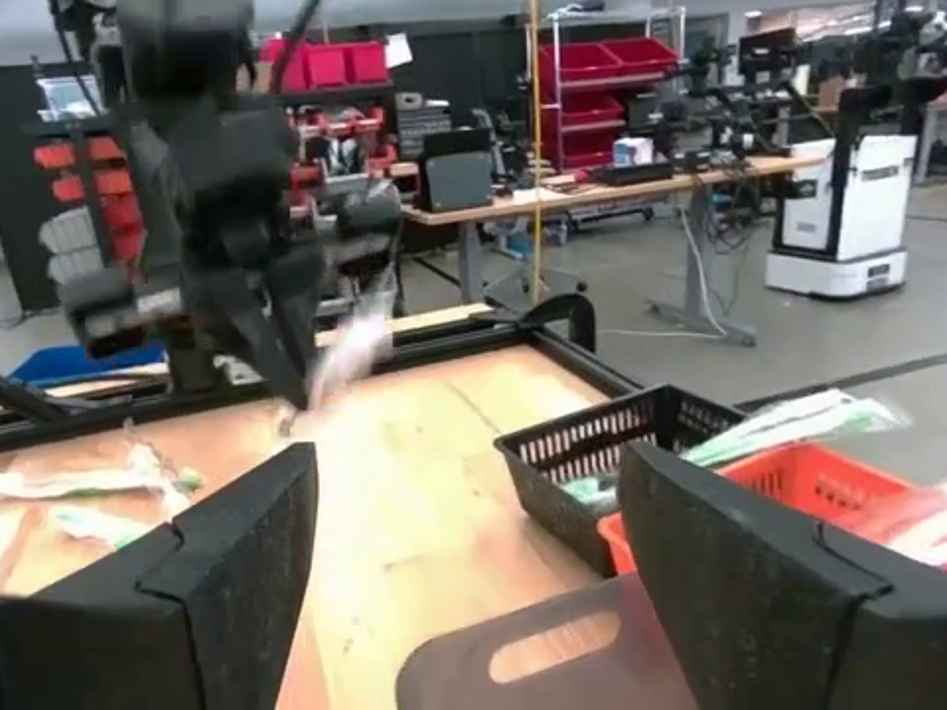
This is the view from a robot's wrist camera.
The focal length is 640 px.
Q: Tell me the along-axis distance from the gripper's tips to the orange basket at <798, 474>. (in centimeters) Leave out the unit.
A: 22.3
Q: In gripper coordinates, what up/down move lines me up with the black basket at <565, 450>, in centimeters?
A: down: 15.7
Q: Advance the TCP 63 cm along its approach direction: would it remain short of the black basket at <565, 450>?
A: no
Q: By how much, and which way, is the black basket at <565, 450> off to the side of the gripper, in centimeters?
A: right: 9.9
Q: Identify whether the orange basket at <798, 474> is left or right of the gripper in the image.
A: right
